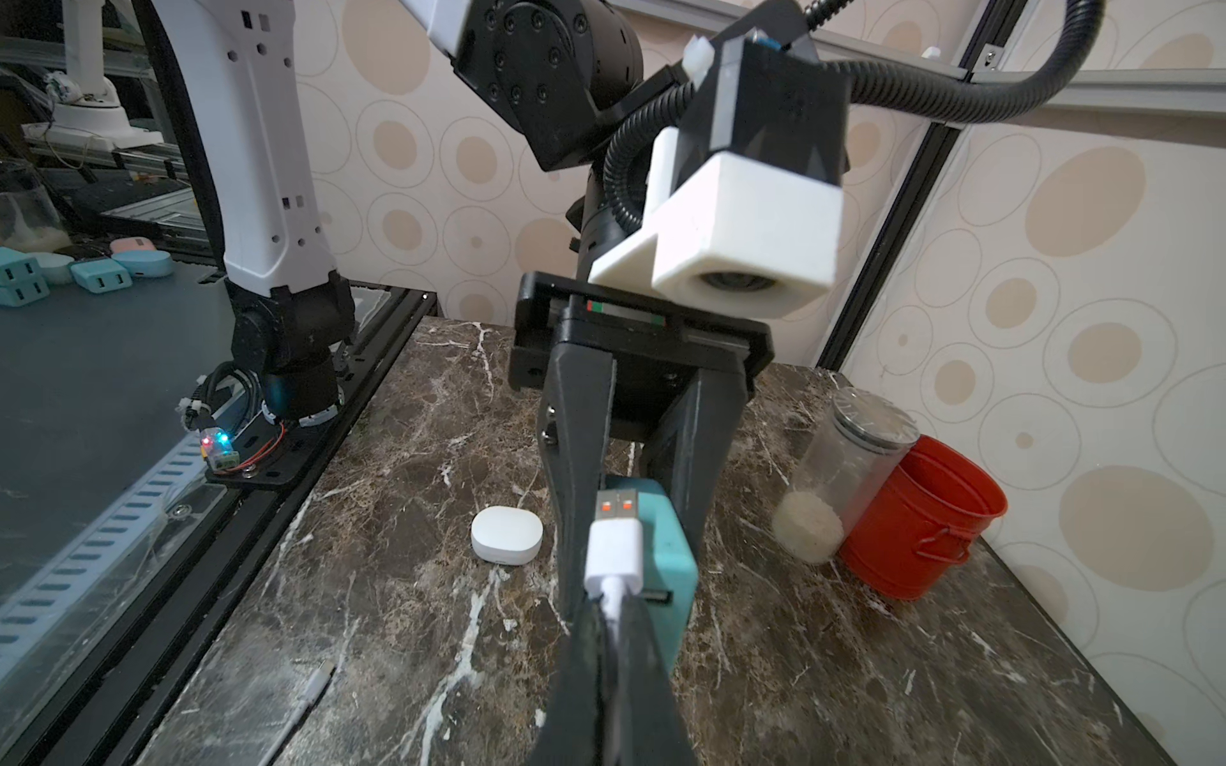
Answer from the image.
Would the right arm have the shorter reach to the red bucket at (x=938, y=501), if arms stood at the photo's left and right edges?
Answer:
Yes
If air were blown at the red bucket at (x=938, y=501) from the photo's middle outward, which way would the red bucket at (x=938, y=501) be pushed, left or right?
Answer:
Right
